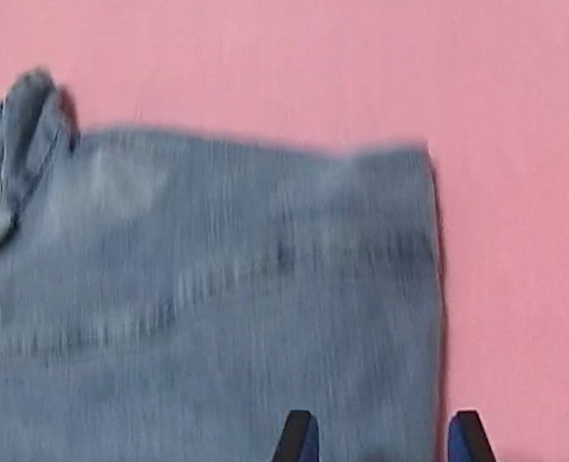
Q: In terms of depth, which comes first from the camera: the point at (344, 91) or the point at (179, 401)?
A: the point at (179, 401)
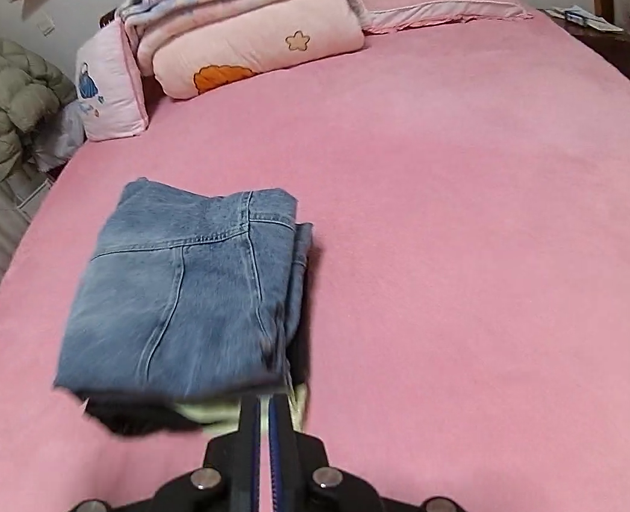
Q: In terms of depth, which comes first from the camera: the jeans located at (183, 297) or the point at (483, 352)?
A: the point at (483, 352)
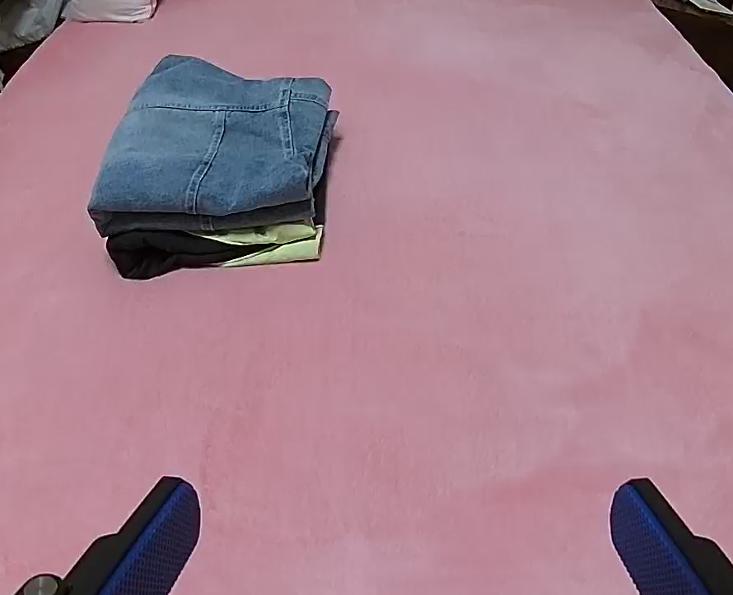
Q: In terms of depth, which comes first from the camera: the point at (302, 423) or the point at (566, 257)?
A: the point at (302, 423)
